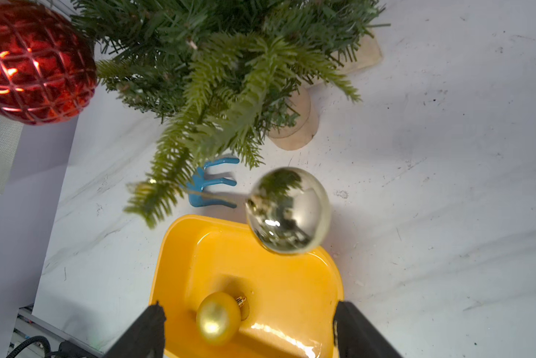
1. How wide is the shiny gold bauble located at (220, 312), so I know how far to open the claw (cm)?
5.8 cm
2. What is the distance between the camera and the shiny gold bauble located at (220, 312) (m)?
0.324 m
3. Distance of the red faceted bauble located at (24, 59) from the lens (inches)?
4.7 in
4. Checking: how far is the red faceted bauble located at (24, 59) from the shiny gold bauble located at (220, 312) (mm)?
307 mm
